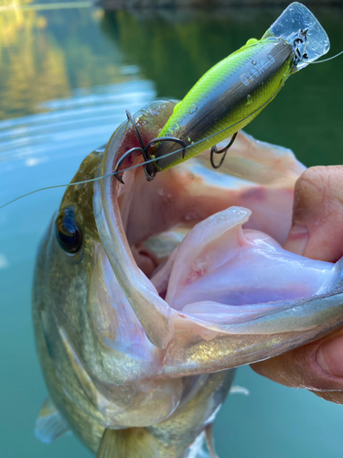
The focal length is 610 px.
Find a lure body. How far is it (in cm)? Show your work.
Pixel: (226, 97)
Edge pixels: (156, 161), (288, 44)
Size in the image = sqrt((288 - 156)^2 + (161 - 44)^2) = 176 px
True size ≈ 5.0 cm
Depth = focal length * true size / size in the image = 610 * 5.0 / 176 = 17.3 cm
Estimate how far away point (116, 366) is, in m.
0.22
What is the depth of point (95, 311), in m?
0.22
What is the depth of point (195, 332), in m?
0.19
